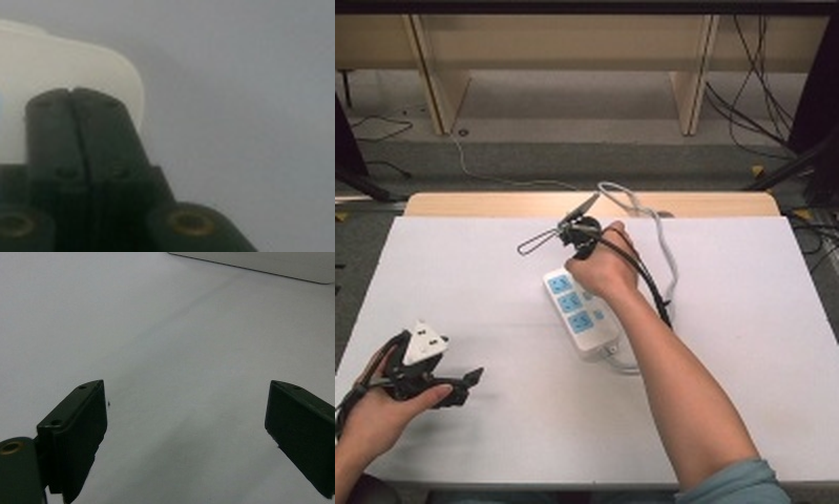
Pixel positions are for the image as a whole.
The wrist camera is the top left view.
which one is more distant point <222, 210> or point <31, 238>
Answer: point <222, 210>
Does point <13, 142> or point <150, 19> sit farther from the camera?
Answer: point <150, 19>
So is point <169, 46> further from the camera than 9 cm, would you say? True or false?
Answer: true
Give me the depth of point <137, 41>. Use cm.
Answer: 15.8 cm
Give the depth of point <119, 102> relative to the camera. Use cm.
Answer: 9.8 cm
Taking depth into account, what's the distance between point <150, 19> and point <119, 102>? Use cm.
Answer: 6.7 cm
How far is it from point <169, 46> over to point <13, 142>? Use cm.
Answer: 6.1 cm
